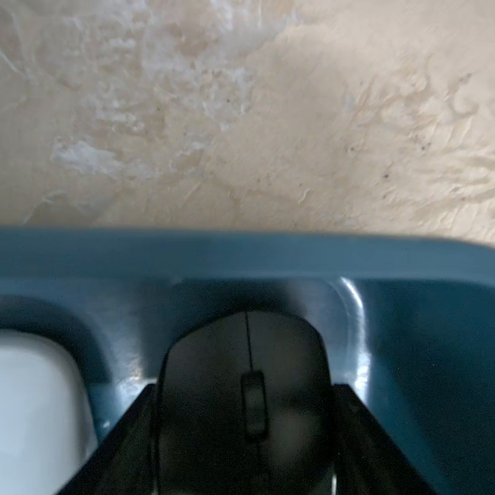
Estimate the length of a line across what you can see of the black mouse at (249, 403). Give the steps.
True size ≈ 5.1 cm
Opposite edges: (156, 403), (331, 403)
Size in pixels = 331 - 156 = 175 px
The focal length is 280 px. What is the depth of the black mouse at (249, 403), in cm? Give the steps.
Distance from the camera = focal length · true size / size in pixels = 280 · 5.1 / 175 = 8.2 cm
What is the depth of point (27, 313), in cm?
9.0
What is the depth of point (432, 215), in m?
0.10
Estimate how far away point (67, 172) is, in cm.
8.5
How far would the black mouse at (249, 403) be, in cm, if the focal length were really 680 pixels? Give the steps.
Distance from the camera = focal length · true size / size in pixels = 680 · 5.1 / 175 = 19.8 cm
